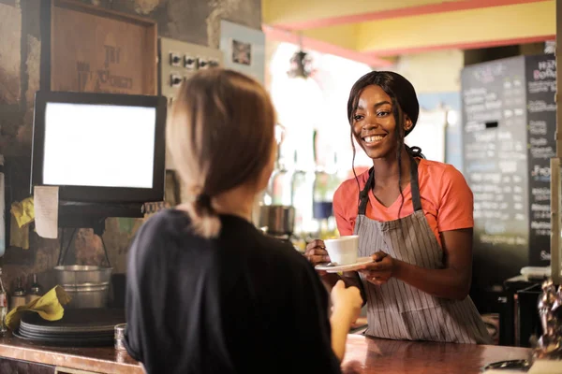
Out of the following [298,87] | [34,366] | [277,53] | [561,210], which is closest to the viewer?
[34,366]

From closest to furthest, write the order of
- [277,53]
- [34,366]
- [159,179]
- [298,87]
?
[34,366] < [159,179] < [298,87] < [277,53]

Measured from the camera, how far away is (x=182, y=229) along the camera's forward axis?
3.61 feet

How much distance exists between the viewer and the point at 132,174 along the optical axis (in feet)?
8.13

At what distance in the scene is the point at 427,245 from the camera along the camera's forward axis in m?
2.13

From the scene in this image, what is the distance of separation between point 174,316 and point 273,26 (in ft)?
19.6

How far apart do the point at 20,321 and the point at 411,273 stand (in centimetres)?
124

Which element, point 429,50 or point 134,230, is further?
point 429,50

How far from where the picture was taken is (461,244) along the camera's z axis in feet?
6.84

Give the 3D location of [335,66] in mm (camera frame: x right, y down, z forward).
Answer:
(732, -1608, 9492)

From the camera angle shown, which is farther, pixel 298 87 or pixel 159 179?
pixel 298 87

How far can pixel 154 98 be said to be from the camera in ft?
8.16

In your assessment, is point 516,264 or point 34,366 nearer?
point 34,366

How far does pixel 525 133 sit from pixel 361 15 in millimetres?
1960

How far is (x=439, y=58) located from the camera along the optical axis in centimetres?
970

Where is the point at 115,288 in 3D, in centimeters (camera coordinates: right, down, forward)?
(-61, 37, 261)

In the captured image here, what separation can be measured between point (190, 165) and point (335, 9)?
5621mm

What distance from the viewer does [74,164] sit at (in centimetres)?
245

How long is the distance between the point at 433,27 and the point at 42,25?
235 inches

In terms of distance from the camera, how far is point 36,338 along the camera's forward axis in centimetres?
209

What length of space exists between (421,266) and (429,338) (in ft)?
0.73

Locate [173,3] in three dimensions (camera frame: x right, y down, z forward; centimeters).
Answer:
(-51, -87, 337)

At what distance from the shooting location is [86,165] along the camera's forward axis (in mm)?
2461
